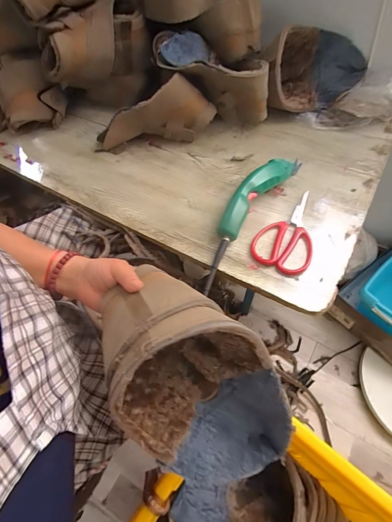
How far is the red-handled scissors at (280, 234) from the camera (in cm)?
52.0
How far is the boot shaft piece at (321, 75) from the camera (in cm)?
65.7
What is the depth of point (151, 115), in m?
0.577
